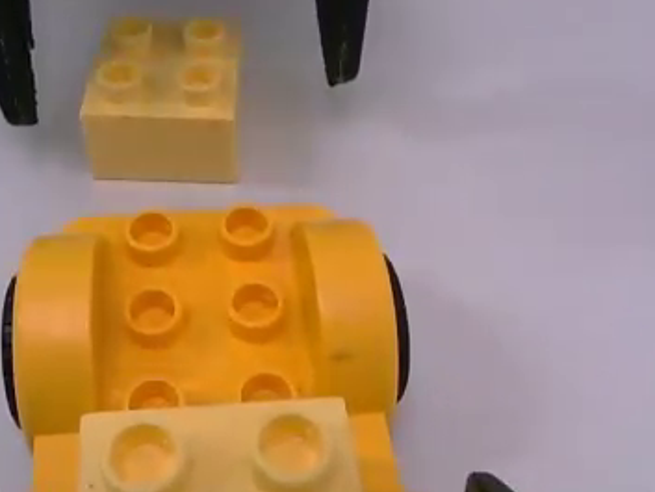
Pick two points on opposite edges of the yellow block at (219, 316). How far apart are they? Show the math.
Physical size ≈ 5.5 cm
Edge pixels: (14, 333), (391, 302)
Apparent size = √((391 − 14)² + (333 − 302)²) = 378 px
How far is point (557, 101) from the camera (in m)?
0.179
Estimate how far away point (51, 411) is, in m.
0.104
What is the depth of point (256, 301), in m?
0.119
